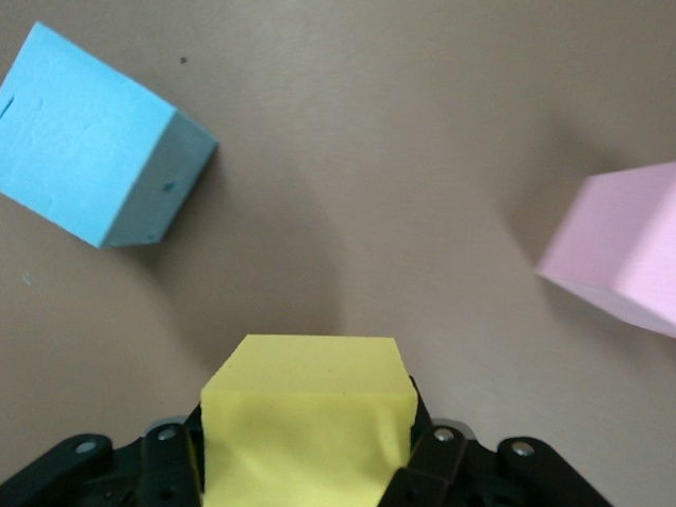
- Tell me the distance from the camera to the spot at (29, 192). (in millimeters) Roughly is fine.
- It's roughly 151 mm from the lens.
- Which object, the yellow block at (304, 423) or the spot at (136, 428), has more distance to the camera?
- The spot at (136, 428) sits farther back.
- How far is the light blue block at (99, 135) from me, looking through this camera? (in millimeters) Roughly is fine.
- Its depth is about 151 mm.
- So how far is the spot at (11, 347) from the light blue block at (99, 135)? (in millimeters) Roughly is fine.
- ~140 mm
